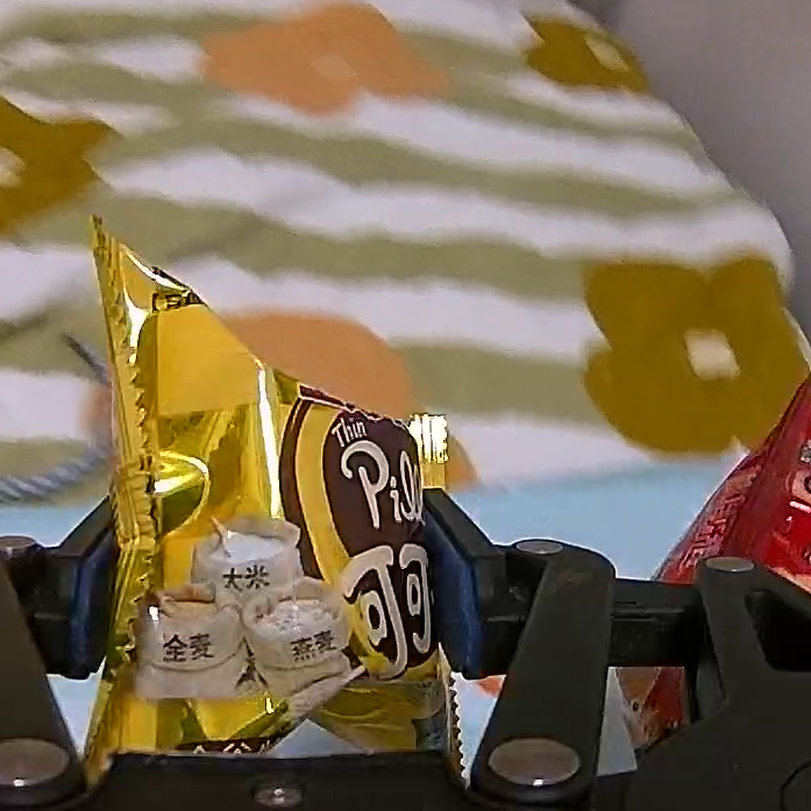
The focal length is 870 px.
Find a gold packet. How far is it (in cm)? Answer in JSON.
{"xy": [270, 591], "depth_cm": 11.7}
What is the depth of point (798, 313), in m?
0.973
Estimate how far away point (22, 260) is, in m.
0.667
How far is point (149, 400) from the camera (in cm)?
12.6
